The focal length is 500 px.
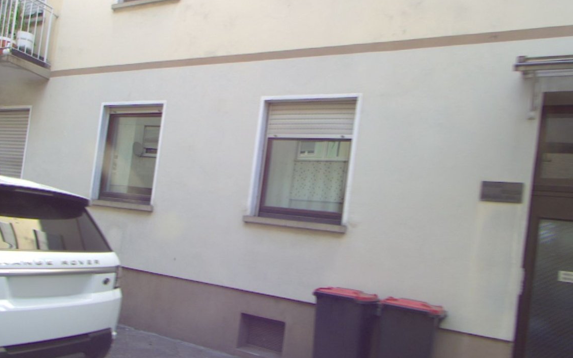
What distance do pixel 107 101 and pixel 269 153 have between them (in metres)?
2.88

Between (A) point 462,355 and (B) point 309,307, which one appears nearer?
(A) point 462,355

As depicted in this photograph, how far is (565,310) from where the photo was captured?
5099mm

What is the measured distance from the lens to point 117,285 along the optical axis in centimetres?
371

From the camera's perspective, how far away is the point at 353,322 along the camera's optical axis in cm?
478

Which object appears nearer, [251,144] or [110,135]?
[251,144]

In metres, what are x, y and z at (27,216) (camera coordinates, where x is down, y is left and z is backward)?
(0.25, 1.84, -3.35)

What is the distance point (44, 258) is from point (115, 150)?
5085mm

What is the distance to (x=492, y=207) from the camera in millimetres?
5155

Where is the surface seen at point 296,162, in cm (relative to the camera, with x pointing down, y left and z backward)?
(-20, -12, -669)

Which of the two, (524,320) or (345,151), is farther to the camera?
(345,151)

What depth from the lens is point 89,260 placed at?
346 cm

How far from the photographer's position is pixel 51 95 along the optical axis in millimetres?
8112

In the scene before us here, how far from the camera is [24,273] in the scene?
2904mm

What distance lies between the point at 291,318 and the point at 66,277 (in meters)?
3.13

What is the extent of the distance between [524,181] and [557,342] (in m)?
1.56

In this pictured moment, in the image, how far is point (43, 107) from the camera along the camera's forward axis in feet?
26.7

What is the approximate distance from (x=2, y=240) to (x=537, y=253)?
192 inches

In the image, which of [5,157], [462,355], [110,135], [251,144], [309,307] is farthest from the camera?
[5,157]

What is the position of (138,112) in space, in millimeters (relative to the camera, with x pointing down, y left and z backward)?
(-965, 2205, -7363)

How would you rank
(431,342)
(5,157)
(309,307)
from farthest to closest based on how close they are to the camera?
1. (5,157)
2. (309,307)
3. (431,342)

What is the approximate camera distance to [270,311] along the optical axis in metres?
5.88

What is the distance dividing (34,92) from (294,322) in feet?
19.5
